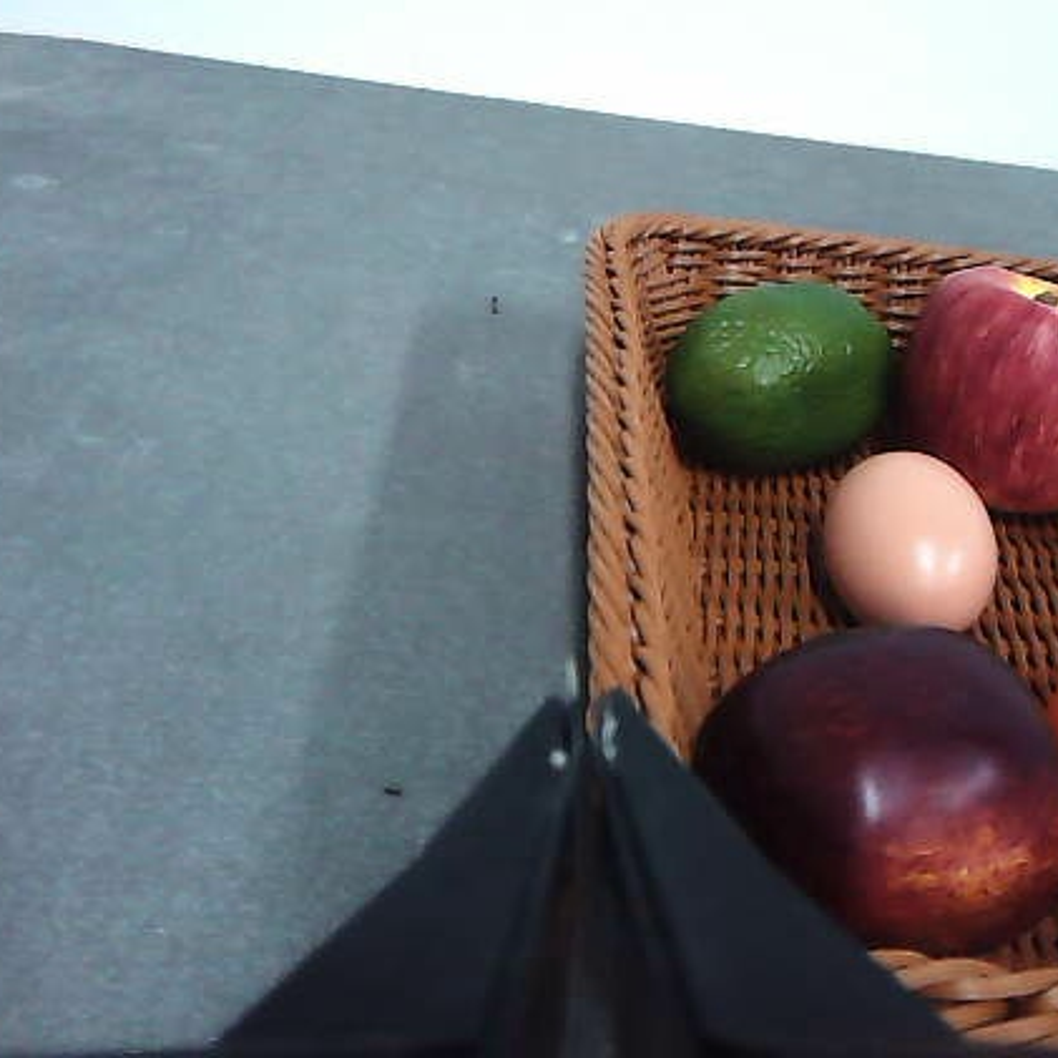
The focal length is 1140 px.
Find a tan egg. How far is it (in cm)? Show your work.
Position in the image: (910, 539)
Edges: (823, 541), (996, 541)
Apparent size = 996 - 823 = 173 px
Actual size ~ 4.3 cm
Distance = focal length * actual size / apparent size = 1140 * 4.3 / 173 = 28.3 cm
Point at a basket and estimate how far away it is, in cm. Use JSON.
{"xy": [647, 581], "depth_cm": 22.8}
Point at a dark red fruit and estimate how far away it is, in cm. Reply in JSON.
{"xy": [893, 785], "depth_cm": 19.2}
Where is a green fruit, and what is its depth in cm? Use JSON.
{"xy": [780, 373], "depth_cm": 33.5}
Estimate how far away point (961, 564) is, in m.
0.284
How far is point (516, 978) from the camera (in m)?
0.078
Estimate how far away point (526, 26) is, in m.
0.696
